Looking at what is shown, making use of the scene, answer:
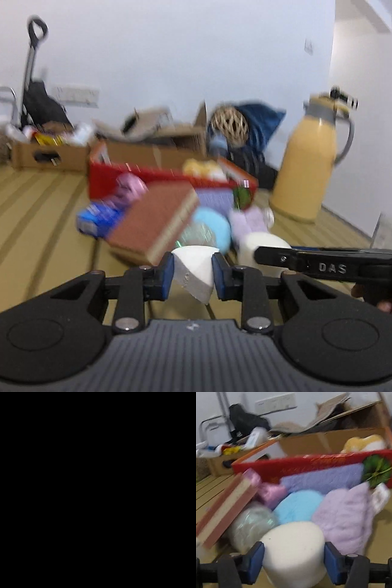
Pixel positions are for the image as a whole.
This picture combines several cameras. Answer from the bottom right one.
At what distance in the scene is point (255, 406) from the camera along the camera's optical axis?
1.143 metres

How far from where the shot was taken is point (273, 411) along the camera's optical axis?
112.1cm

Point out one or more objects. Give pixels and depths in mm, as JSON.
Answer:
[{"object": "plush toy", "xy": [363, 443], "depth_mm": 431}, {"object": "round white sponge", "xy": [295, 559], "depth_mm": 126}]

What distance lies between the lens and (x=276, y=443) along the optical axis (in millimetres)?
587

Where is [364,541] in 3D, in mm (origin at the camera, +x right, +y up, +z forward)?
(71, -51, 187)

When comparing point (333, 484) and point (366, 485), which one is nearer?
point (366, 485)

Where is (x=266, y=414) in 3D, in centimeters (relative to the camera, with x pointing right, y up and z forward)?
(-16.3, 45.7, 114.4)

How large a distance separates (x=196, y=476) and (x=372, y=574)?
0.683 meters

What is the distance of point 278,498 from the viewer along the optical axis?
29.6 centimetres

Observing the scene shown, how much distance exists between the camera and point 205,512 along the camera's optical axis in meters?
0.393

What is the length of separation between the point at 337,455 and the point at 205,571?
0.280 meters

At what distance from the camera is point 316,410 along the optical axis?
103.5 centimetres

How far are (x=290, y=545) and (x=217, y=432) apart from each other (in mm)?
1372

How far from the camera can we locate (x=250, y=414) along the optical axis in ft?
3.194

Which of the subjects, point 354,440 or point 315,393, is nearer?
point 354,440

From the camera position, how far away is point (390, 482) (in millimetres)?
309

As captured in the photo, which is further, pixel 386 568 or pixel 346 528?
pixel 346 528

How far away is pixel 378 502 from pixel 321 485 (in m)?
0.099
